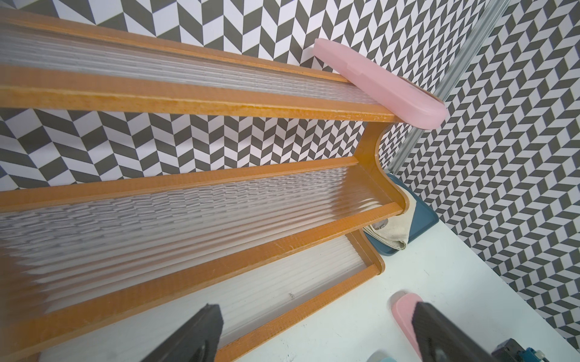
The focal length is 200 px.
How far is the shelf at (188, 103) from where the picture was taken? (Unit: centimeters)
11.3 centimeters
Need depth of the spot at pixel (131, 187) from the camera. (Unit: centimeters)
21.2 centimeters
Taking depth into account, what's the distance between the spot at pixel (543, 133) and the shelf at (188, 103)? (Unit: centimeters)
71.4 centimeters
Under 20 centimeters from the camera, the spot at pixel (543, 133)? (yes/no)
No
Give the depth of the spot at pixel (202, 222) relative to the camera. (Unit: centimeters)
21.7 centimeters
